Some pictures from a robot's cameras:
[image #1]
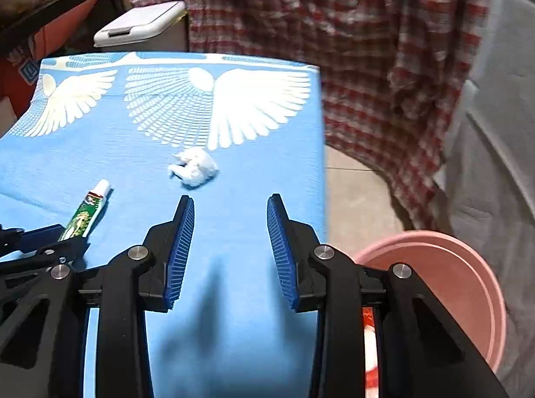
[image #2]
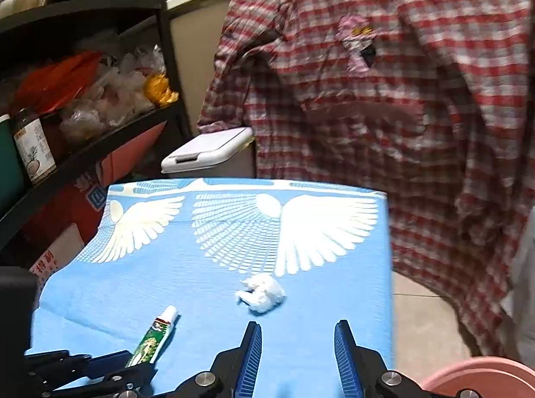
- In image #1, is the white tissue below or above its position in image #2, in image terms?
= above
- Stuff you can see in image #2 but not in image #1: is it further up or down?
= up
